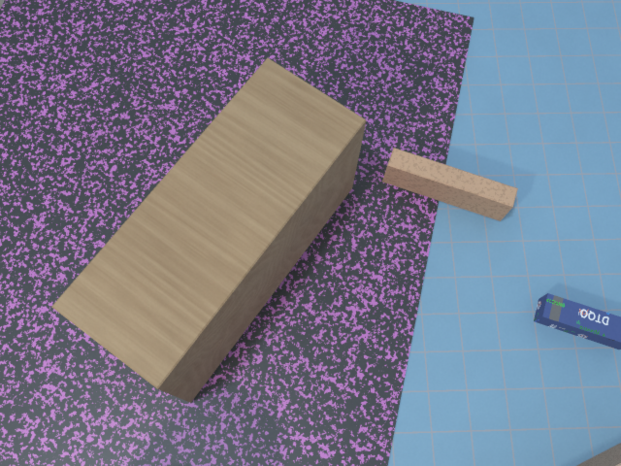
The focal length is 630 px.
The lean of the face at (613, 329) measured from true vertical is 90 degrees.
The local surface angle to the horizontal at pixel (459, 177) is 0 degrees.
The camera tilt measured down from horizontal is 71 degrees.
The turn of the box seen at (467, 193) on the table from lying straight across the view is 20 degrees.
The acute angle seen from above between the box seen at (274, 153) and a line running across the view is 54 degrees.
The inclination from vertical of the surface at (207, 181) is 90 degrees.
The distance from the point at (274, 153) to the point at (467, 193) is 16 centimeters.
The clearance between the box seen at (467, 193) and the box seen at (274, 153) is 2 centimeters.
